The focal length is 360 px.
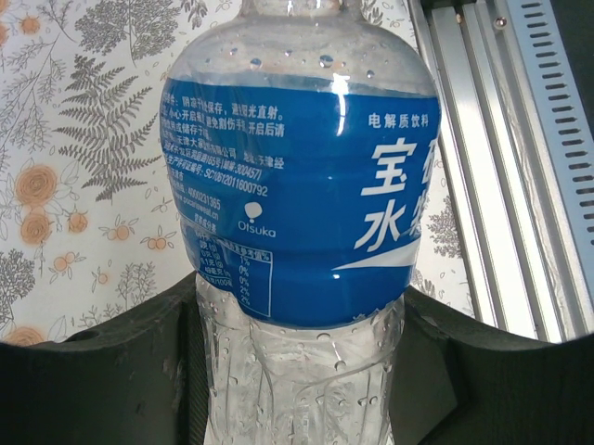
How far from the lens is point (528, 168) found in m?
0.315

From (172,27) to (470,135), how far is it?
306 millimetres

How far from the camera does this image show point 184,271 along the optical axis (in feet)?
1.023

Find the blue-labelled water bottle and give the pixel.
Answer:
(297, 184)

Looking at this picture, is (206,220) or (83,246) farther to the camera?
(83,246)

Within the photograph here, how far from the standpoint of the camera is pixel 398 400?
0.336 feet

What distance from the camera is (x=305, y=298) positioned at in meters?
0.067

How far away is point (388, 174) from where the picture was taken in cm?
6.2

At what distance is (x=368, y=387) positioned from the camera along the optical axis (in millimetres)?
83

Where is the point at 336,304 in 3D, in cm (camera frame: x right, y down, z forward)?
(0.8, 1.5, 6.8)

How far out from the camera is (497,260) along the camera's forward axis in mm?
301

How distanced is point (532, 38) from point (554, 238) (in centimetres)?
19.1

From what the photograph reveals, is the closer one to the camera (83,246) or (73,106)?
(83,246)

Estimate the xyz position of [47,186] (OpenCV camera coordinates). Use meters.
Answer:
(-0.228, -0.034, 0.334)

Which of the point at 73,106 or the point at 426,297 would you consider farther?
the point at 73,106

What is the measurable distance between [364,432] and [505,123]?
324mm

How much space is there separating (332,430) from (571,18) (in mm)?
434

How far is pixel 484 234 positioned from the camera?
306 millimetres
